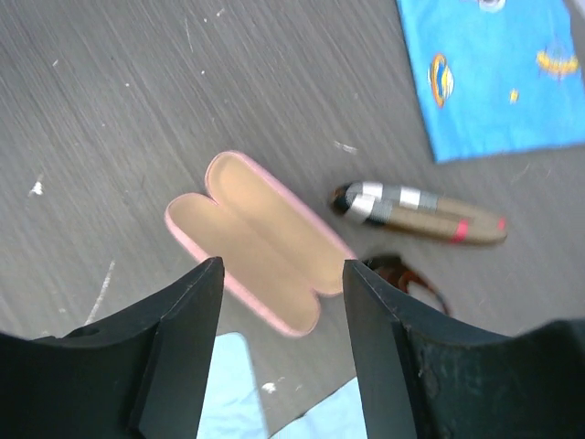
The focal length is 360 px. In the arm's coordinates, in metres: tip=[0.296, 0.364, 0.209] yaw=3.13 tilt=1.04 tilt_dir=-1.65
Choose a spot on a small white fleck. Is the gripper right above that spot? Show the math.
Small white fleck: at (269, 388)
Going straight down, the gripper lands at: (261, 275)
Gap right in the image ≈ 0.008 m
Gap up in the image ≈ -0.103 m
Image right, in the arm's axes = (cos(yaw), sin(yaw)) = (cos(3.13), sin(3.13)) = (-1.000, 0.012)
Image up, in the arm's axes = (-sin(yaw), cos(yaw)) = (-0.012, -1.000)
Move = gap right × image right + gap up × image up = 0.008 × (-1.000, 0.012) + (-0.103) × (-0.012, -1.000) = (-0.007, 0.103) m
Target = tip + move = (0.296, 0.364) + (-0.007, 0.103) = (0.289, 0.467) m
Length of the move = √((-0.007)² + 0.103²) = 0.103 m
Lined up (within 0.02 m)? 0.103 ≥ 0.02, so no
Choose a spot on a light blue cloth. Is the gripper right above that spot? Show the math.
Light blue cloth: at (232, 415)
Going straight down, the gripper lands at: (261, 275)
Gap right in the image ≈ -0.025 m
Gap up in the image ≈ -0.125 m
Image right, in the arm's axes = (cos(yaw), sin(yaw)) = (cos(3.13), sin(3.13)) = (-1.000, 0.012)
Image up, in the arm's axes = (-sin(yaw), cos(yaw)) = (-0.012, -1.000)
Move = gap right × image right + gap up × image up = -0.025 × (-1.000, 0.012) + (-0.125) × (-0.012, -1.000) = (0.027, 0.125) m
Target = tip + move = (0.296, 0.364) + (0.027, 0.125) = (0.323, 0.489) m
Length of the move = √(0.027² + 0.125²) = 0.128 m
Lined up (within 0.02 m)? 0.128 ≥ 0.02, so no
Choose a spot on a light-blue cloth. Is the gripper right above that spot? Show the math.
Light-blue cloth: at (498, 80)
Going straight down, the gripper lands at: (261, 275)
Gap right in the image ≈ 0.251 m
Gap up in the image ≈ 0.207 m
Image right, in the arm's axes = (cos(yaw), sin(yaw)) = (cos(3.13), sin(3.13)) = (-1.000, 0.012)
Image up, in the arm's axes = (-sin(yaw), cos(yaw)) = (-0.012, -1.000)
Move = gap right × image right + gap up × image up = 0.251 × (-1.000, 0.012) + 0.207 × (-0.012, -1.000) = (-0.253, -0.204) m
Target = tip + move = (0.296, 0.364) + (-0.253, -0.204) = (0.043, 0.160) m
Length of the move = √((-0.253)² + (-0.204)²) = 0.325 m
Lined up (within 0.02 m)? 0.325 ≥ 0.02, so no
